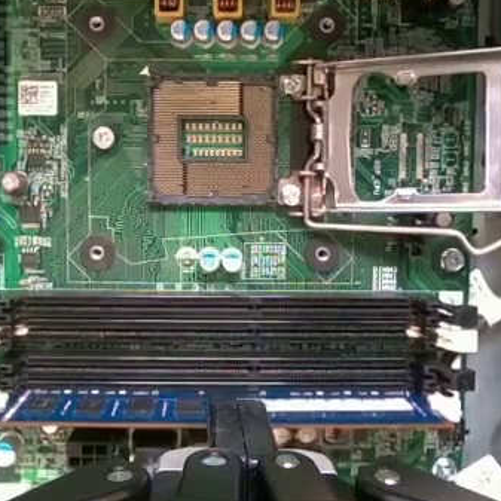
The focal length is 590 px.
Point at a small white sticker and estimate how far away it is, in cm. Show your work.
Position in the image: (37, 95)
Endpoints: (18, 98), (57, 98)
Size in pixels = 57 - 18 = 39 px
Physical size ≈ 1.3 cm
Depth = focal length · physical size / size in pixels = 590 · 1.3 / 39 = 19.7 cm
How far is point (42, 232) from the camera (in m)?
0.20
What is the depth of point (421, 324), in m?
0.19
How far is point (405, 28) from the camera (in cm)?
19.1
